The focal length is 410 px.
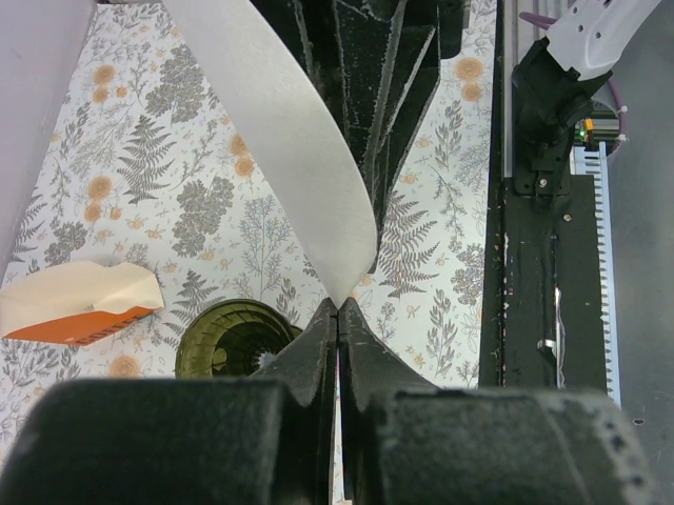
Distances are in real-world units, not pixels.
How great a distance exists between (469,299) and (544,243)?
0.393ft

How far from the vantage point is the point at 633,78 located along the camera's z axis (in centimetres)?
56.4

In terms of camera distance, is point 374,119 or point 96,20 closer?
point 374,119

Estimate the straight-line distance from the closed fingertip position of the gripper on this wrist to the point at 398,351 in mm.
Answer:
387

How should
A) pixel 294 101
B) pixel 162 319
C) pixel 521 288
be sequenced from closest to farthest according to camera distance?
pixel 294 101
pixel 521 288
pixel 162 319

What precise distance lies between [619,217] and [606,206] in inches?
0.81

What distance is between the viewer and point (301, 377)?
8.0cm

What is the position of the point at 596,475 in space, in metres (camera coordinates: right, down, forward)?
(0.018, 0.016, 0.029)

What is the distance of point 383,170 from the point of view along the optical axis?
12.8 centimetres

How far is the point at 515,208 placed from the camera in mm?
538

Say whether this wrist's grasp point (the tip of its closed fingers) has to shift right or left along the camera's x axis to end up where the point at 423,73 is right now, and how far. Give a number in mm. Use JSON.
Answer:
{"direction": "right", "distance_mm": 31}

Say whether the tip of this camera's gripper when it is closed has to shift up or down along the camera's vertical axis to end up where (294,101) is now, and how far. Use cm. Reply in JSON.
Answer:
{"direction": "up", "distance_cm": 5.7}

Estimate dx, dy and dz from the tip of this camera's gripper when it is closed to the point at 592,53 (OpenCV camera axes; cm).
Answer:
(24.2, -21.3, 24.3)

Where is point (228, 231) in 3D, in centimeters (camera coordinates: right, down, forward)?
(-16.6, -3.1, 59.2)

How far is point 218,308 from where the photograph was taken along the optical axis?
1.133 ft

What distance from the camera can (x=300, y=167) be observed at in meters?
0.11

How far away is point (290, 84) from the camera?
100 millimetres

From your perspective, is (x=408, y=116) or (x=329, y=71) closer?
(x=329, y=71)

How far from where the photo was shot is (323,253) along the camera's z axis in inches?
4.84

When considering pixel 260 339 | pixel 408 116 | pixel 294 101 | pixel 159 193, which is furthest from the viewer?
pixel 159 193

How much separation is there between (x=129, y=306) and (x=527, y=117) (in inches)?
22.35

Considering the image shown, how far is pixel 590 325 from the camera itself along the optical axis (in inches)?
19.15

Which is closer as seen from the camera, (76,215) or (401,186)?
(401,186)

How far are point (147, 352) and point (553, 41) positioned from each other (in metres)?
0.62

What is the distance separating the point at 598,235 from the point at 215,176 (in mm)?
532

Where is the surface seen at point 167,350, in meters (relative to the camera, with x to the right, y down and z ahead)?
(-0.239, 0.133, 0.560)
